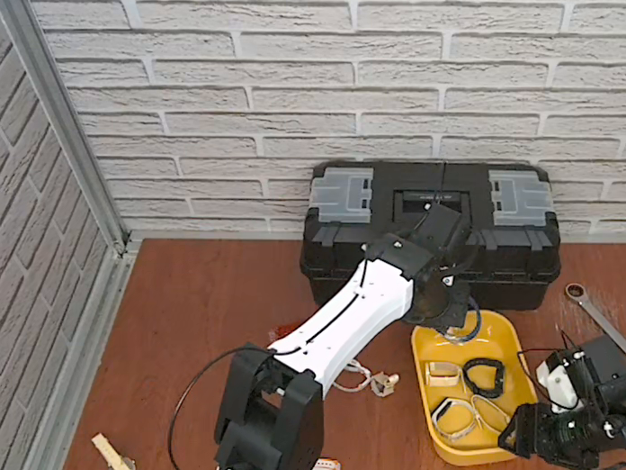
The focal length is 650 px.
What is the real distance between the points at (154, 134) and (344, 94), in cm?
33.5
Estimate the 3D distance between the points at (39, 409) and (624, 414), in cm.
87.0
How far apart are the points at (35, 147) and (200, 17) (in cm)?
32.5
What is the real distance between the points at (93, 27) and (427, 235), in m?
0.60
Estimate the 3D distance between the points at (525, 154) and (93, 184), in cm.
75.8
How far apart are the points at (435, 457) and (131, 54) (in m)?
0.76
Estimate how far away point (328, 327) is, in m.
0.65
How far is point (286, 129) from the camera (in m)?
1.09
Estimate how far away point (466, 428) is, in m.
0.97
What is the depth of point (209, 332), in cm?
110.0
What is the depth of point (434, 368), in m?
1.03
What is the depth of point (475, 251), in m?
1.00
